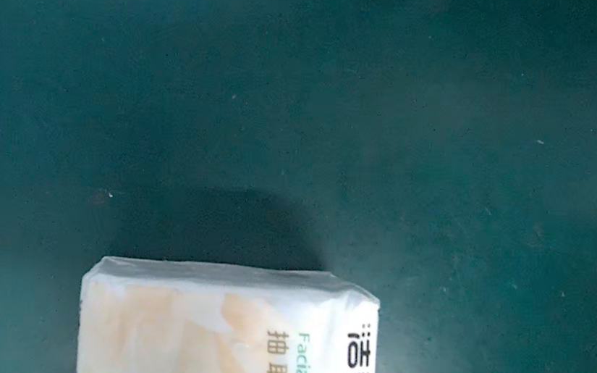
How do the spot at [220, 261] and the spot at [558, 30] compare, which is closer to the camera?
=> The spot at [220, 261]
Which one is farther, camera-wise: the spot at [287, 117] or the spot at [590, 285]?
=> The spot at [590, 285]
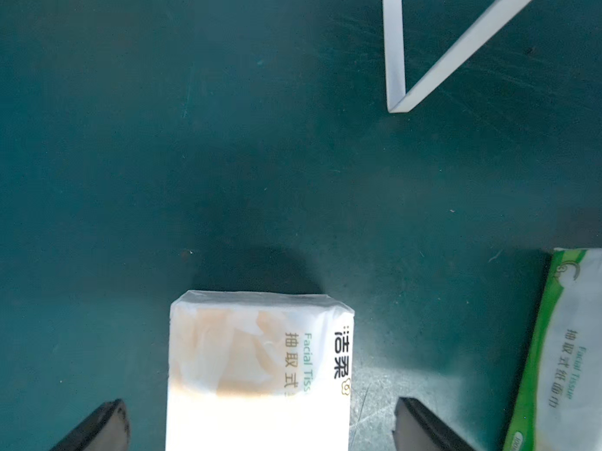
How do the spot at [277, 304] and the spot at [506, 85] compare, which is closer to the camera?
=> The spot at [277, 304]
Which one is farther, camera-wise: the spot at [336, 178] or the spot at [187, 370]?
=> The spot at [336, 178]
